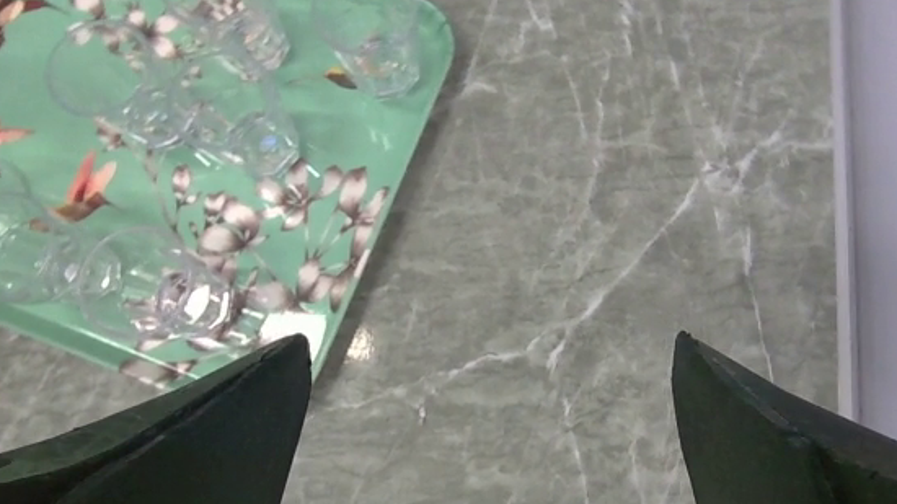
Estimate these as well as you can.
1. Should you shift left or right to be lined up with the mint-green blossom-printed tray at pixel <292, 235>? Reply in plain English.
Left for the mint-green blossom-printed tray at pixel <292, 235>.
2. How far must I push the gripper forward so the fingertips line up with the mint-green blossom-printed tray at pixel <292, 235>? Reply in plain English.
The mint-green blossom-printed tray at pixel <292, 235> is 21.0 centimeters ahead.
